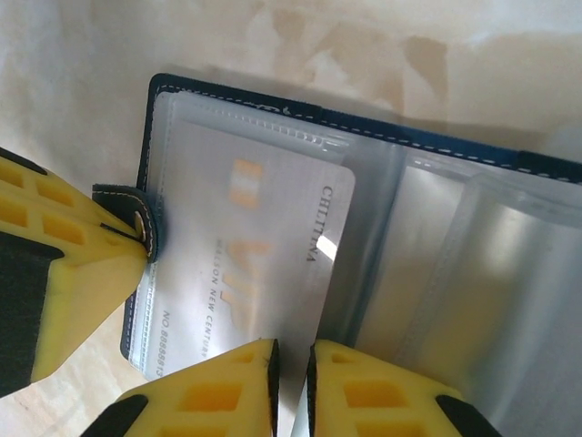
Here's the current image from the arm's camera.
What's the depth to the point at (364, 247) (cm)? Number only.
8.4
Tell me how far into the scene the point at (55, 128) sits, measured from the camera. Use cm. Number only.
14.2
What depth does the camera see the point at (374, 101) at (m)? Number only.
0.085
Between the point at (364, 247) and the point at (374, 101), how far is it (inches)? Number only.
1.4
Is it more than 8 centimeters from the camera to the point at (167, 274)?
yes
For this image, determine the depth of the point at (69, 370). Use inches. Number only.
6.4
